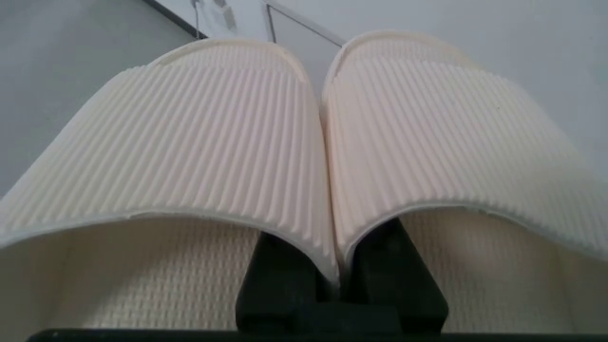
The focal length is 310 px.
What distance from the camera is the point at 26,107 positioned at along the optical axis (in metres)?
1.356

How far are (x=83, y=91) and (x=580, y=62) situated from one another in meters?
1.748

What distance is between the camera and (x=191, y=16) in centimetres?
135.5

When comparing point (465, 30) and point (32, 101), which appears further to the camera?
point (32, 101)

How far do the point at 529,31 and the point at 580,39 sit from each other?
47 millimetres

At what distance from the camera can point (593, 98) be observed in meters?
0.285

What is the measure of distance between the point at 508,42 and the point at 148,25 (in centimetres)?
168.5

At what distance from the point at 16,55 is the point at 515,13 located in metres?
1.881

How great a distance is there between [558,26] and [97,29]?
187.9 centimetres

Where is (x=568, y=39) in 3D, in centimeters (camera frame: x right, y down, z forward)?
(26.8, -13.1, 31.2)

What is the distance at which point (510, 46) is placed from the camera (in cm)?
31.5

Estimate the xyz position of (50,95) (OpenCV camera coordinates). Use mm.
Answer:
(-1135, -336, 1404)

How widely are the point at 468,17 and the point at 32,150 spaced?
163.4 centimetres

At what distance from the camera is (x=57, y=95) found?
141.2cm

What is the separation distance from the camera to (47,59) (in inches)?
57.19

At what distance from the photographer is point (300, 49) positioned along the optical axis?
370 mm

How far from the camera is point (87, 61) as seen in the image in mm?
1500

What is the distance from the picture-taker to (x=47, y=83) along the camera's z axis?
142.0 centimetres

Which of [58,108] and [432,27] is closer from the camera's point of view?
[432,27]

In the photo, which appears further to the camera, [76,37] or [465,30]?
[76,37]

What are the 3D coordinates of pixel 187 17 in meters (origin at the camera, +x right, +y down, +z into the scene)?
(-0.513, -0.683, 1.395)
